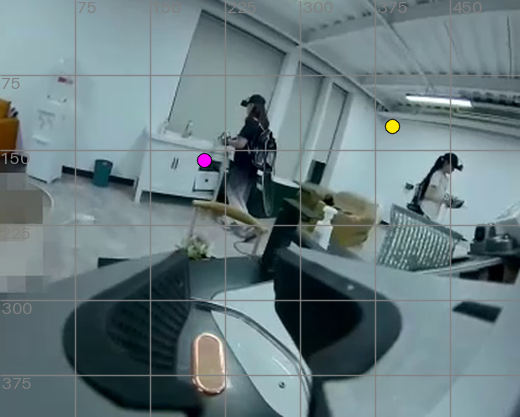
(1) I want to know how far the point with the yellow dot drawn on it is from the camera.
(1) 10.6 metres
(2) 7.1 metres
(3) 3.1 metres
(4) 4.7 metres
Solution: 4
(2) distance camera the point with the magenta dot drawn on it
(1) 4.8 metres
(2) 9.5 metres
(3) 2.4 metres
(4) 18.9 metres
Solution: 3
